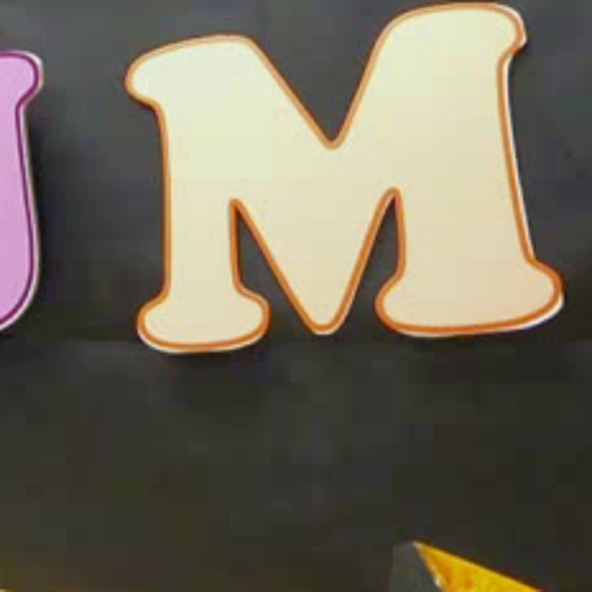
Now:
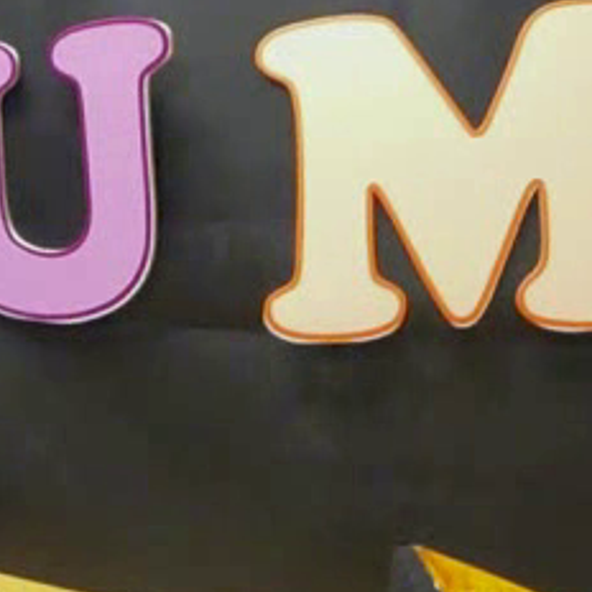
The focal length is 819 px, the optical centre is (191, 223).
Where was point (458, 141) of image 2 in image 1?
[315, 154]
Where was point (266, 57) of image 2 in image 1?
[135, 82]
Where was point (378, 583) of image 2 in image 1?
[270, 581]
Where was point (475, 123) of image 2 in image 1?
[332, 136]
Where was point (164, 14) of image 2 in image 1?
[39, 45]
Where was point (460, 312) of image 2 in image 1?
[321, 320]
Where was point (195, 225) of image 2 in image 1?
[79, 244]
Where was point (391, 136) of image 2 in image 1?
[252, 152]
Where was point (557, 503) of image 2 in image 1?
[437, 504]
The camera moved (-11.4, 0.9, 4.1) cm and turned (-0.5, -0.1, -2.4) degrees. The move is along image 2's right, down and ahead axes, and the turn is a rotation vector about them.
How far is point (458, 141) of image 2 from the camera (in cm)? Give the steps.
In image 1: (315, 154)
Lens distortion: too large to triangulate
Estimated depth ≈ 68.3 cm
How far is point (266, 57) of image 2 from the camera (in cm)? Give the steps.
In image 1: (135, 82)
Lens distortion: too large to triangulate
Estimated depth ≈ 74.6 cm
